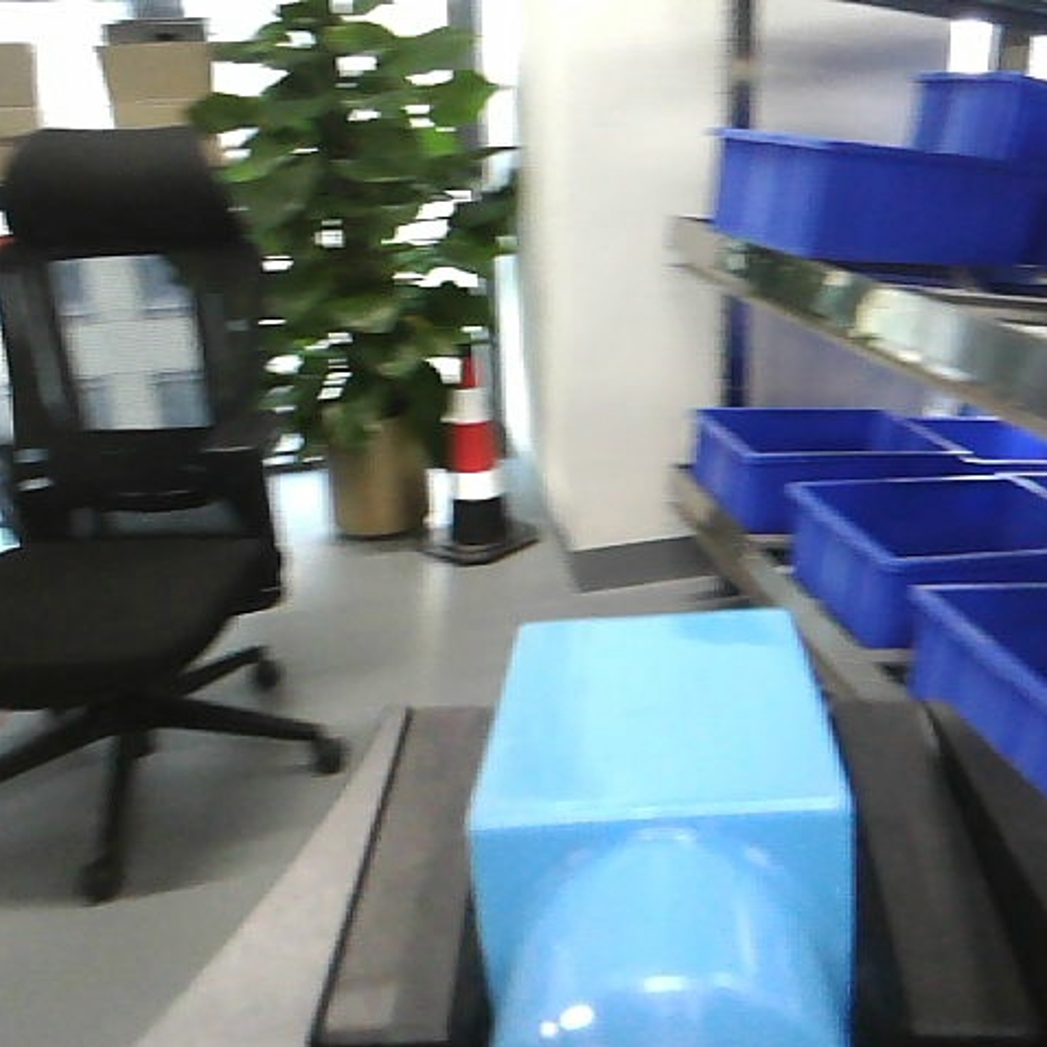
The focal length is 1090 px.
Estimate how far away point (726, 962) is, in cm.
7.4
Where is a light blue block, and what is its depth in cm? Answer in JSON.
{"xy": [653, 702], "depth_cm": 9.9}
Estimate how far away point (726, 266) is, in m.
1.866
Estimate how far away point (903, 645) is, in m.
1.599
